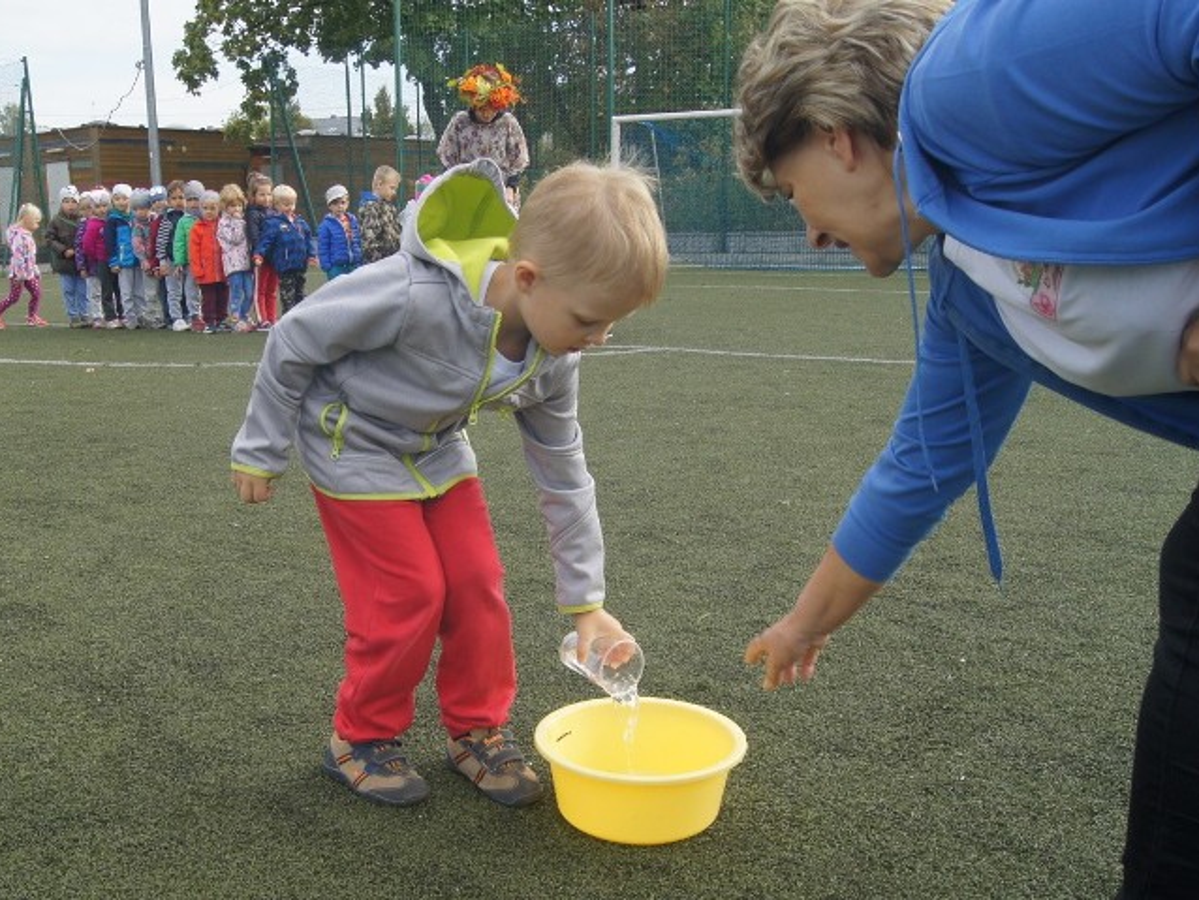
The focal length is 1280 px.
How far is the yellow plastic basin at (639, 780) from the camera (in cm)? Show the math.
Edge pixels: (534, 746), (748, 746)
Physical span ≈ 39.2 cm
Span in pixels = 748 - 534 = 214 px
Depth = focal length · physical span / span in pixels = 1280 · 39.2 / 214 = 234.5 cm
